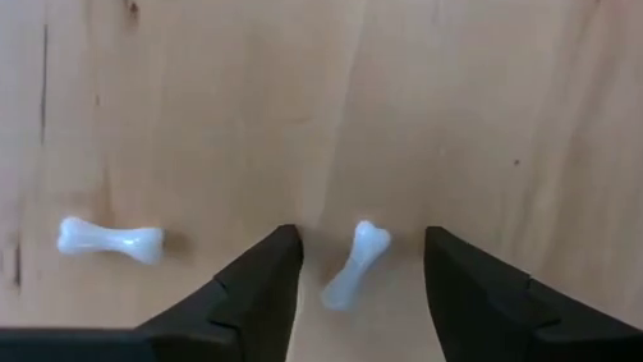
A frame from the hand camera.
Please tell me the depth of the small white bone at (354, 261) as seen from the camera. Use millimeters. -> about 97 millimeters
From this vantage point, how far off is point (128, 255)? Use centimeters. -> about 9.7 centimeters
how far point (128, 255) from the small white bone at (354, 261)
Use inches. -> about 2.1 inches
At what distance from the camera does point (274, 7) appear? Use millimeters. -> about 85 millimeters
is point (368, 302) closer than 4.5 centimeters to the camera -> no
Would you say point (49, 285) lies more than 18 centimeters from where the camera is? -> no
